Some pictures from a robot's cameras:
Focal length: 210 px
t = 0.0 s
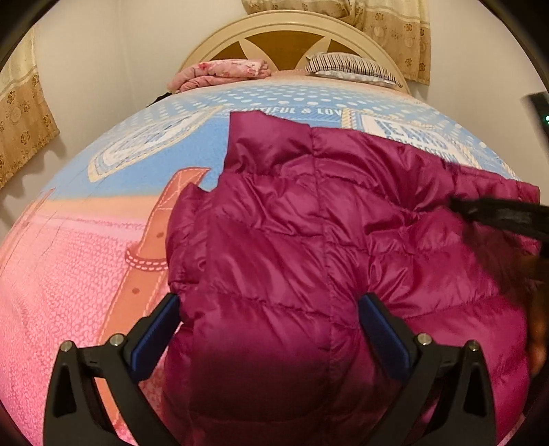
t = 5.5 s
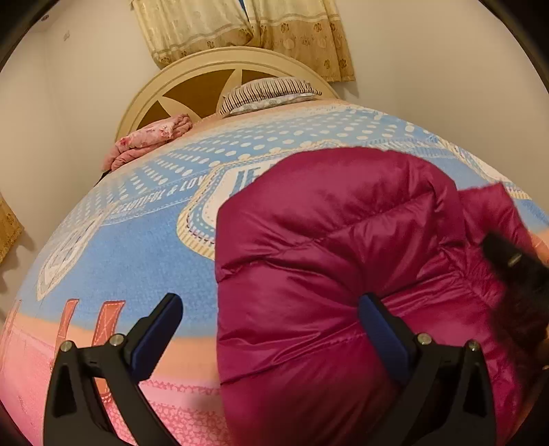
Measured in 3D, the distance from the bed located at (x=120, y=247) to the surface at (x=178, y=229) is 12.9 centimeters.
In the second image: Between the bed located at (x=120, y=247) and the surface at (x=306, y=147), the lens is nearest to the bed located at (x=120, y=247).
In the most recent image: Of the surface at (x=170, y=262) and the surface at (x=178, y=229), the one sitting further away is the surface at (x=178, y=229).
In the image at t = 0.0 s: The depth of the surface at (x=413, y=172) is 12.9 centimeters.
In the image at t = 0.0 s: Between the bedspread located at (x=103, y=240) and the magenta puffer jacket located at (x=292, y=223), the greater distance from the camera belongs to the bedspread.
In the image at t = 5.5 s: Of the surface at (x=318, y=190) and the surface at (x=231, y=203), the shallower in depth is the surface at (x=318, y=190).
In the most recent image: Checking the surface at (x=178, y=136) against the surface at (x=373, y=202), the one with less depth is the surface at (x=373, y=202).
